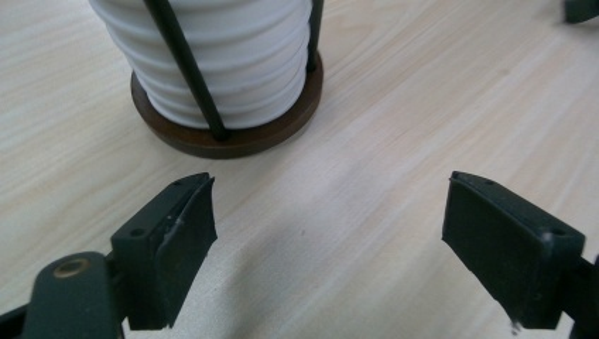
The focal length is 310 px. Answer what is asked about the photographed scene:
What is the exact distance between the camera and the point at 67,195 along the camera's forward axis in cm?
14.8

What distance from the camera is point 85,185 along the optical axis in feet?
0.497

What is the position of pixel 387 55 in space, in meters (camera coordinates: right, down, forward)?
(0.059, -0.077, 0.206)

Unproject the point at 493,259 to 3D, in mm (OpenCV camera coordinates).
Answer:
(49, 23, 77)

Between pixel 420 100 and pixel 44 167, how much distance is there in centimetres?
21.1

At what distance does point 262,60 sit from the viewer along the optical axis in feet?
0.407

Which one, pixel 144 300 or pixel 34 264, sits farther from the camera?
pixel 34 264

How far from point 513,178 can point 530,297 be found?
0.121 metres

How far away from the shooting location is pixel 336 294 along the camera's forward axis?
13.6 centimetres

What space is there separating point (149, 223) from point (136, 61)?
0.084 meters

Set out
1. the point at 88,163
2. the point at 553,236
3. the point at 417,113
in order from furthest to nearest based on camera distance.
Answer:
the point at 417,113
the point at 88,163
the point at 553,236

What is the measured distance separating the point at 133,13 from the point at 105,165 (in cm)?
8.8

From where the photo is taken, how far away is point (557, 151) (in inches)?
6.87

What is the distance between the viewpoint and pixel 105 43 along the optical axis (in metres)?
0.197

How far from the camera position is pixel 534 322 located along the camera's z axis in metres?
0.069

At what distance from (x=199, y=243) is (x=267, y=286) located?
0.189ft

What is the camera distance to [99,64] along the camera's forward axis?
188 mm

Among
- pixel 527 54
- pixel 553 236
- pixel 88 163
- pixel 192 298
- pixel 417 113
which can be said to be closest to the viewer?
pixel 553 236

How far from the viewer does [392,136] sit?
0.176 metres

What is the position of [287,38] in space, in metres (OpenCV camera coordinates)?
(-0.005, -0.054, 0.126)

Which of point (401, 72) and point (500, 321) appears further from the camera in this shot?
point (401, 72)

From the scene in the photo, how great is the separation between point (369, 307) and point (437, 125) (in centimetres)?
11.1

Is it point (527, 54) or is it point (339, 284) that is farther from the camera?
point (527, 54)

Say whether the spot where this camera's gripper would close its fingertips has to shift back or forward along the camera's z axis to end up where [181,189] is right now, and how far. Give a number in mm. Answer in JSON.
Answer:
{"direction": "back", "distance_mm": 27}

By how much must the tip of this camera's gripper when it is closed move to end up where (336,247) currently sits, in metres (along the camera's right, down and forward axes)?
(0.008, 0.030, 0.032)

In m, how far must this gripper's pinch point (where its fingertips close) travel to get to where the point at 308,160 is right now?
0.054

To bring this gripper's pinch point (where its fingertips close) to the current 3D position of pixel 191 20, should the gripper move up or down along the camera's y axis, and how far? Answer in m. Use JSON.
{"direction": "up", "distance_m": 0.058}
